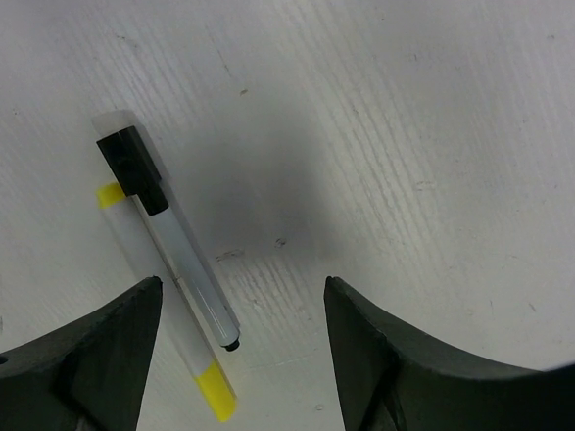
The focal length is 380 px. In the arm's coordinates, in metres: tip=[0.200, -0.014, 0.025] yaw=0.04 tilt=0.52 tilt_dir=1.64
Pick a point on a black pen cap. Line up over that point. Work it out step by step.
Black pen cap: at (132, 166)
Where the gripper would land: (249, 270)
Error right in the picture ≈ -0.041 m
Error up in the picture ≈ 0.047 m
Picture right, in the arm's axes = (cos(yaw), sin(yaw)) = (cos(0.04), sin(0.04)) = (0.999, 0.040)
Picture up, in the arm's axes = (-sin(yaw), cos(yaw)) = (-0.040, 0.999)
Move = error right × picture right + error up × picture up = -0.041 × (0.999, 0.040) + 0.047 × (-0.040, 0.999) = (-0.043, 0.045) m
Goal = tip + move = (0.200, -0.014) + (-0.043, 0.045) = (0.157, 0.031) m
Distance to move = √((-0.043)² + 0.045²) = 0.062 m
Lined up to begin with (within 0.02 m)? 0.062 ≥ 0.02, so no
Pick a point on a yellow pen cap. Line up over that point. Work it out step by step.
Yellow pen cap: at (215, 395)
Where the gripper would land: (249, 270)
Error right in the picture ≈ -0.016 m
Error up in the picture ≈ -0.061 m
Picture right, in the arm's axes = (cos(yaw), sin(yaw)) = (cos(0.04), sin(0.04)) = (0.999, 0.040)
Picture up, in the arm's axes = (-sin(yaw), cos(yaw)) = (-0.040, 0.999)
Move = error right × picture right + error up × picture up = -0.016 × (0.999, 0.040) + (-0.061) × (-0.040, 0.999) = (-0.014, -0.062) m
Goal = tip + move = (0.200, -0.014) + (-0.014, -0.062) = (0.186, -0.076) m
Distance to move = √((-0.014)² + (-0.062)²) = 0.064 m
Lined up to begin with (within 0.02 m)? 0.064 ≥ 0.02, so no
